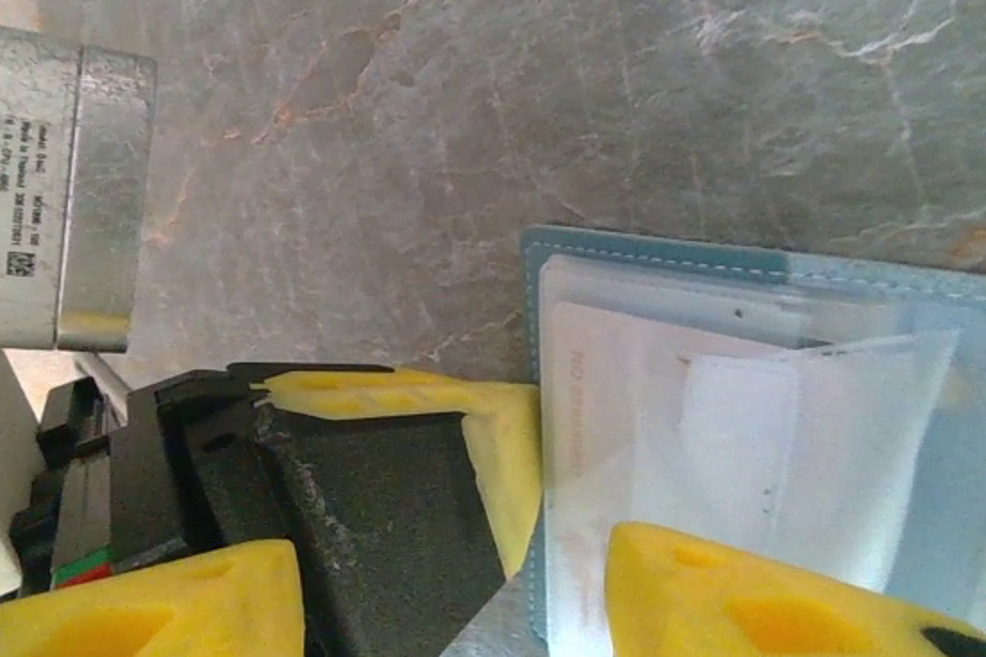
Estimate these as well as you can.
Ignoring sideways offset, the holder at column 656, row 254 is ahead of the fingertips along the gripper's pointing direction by 5.0 cm.
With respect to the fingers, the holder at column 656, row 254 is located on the right.
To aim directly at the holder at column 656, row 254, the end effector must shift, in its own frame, up.
